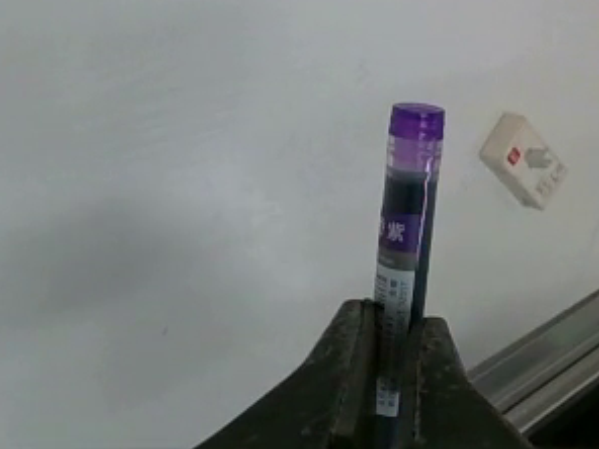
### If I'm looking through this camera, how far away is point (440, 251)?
43.4 cm

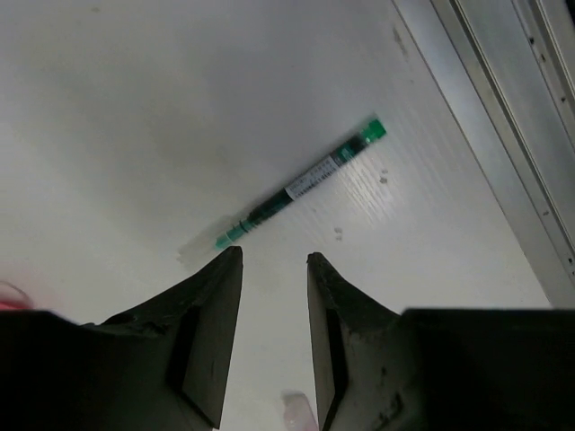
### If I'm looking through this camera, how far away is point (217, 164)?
19.1 cm

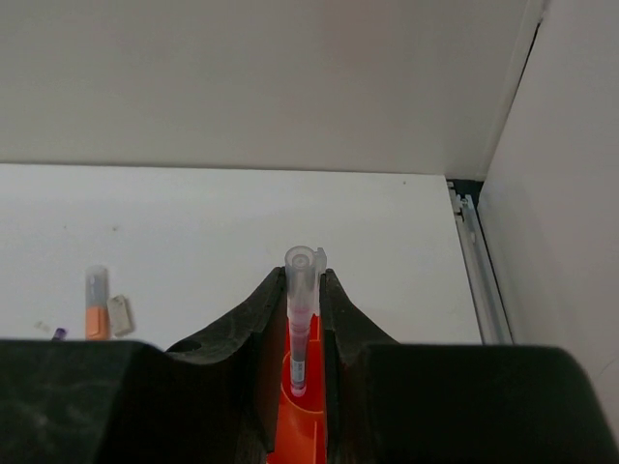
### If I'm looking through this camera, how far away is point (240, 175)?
65.7 cm

